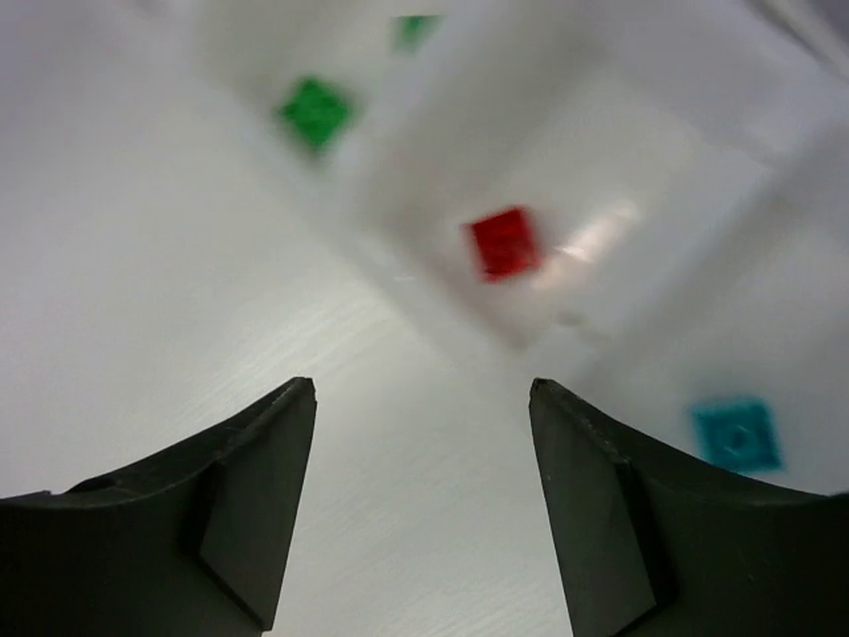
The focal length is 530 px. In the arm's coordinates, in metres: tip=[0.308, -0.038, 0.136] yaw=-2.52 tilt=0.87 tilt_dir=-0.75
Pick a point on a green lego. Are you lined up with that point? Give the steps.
Green lego: at (316, 112)
Spot straight below the gripper: (483, 352)
Offset right in the image ≈ -0.093 m
Offset up in the image ≈ 0.135 m
Image right, in the arm's axes = (cos(yaw), sin(yaw)) = (cos(-2.52), sin(-2.52)) = (-0.813, -0.582)
Image up, in the arm's axes = (-sin(yaw), cos(yaw)) = (0.582, -0.813)
Move = offset right × image right + offset up × image up = -0.093 × (-0.813, -0.582) + 0.135 × (0.582, -0.813) = (0.154, -0.056) m
Goal = tip + move = (0.308, -0.038) + (0.154, -0.056) = (0.462, -0.094) m
Distance to move = √(0.154² + (-0.056)²) = 0.164 m
Lined up (within 0.02 m)? 0.164 ≥ 0.02, so no
